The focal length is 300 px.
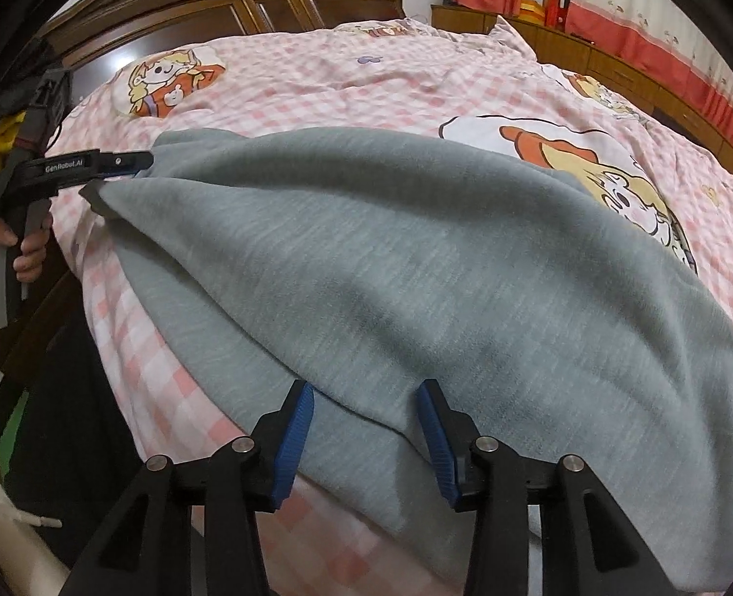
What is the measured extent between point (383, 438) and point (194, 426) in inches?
3.28

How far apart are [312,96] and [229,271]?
0.320 metres

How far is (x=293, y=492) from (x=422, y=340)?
0.249 feet

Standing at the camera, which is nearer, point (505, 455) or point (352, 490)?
point (505, 455)

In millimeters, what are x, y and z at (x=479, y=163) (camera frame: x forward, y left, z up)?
(118, -50, 60)

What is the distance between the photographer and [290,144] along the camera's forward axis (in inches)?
5.74

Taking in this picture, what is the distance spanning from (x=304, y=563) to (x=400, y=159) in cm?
17.7

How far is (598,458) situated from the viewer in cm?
7.8

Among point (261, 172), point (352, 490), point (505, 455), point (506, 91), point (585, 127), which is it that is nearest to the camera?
point (505, 455)

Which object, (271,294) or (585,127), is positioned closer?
(271,294)

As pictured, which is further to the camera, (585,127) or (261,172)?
(585,127)

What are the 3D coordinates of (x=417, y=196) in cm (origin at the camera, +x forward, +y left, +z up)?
(13.2, -2.3, 4.7)

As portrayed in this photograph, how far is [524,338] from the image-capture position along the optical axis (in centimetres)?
10.1

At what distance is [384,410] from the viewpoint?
0.105m

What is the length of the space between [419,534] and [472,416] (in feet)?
0.158

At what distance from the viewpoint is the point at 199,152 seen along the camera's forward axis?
20.3 centimetres

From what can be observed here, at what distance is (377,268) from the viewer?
124 millimetres

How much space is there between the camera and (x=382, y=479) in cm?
9.3

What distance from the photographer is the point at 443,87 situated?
1.108 ft

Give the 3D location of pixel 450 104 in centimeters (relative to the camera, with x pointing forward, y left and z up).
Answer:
(31.2, -10.6, 24.6)

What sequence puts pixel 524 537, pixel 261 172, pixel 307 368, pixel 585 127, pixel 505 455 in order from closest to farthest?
1. pixel 524 537
2. pixel 505 455
3. pixel 307 368
4. pixel 261 172
5. pixel 585 127

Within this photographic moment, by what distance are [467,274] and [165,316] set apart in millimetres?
158

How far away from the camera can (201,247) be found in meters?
0.149
